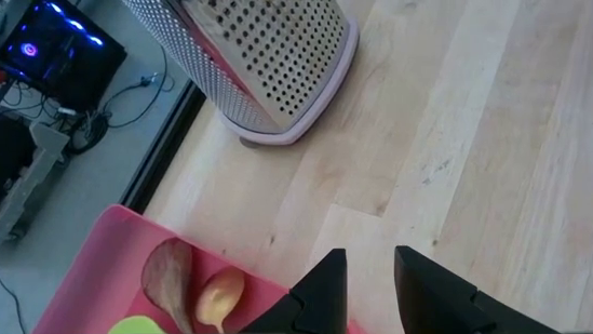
Operator: From this vantage point, how far off is the box grater?
Robot: ~26 cm.
Operator: Robot, is the red tray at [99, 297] under 70 cm from your finger tips? Answer yes or no.
Robot: Yes.
Operator: how far forward along the approach axis is the brown spoon at [166, 270] relative to the finger tips
Robot: ~18 cm.
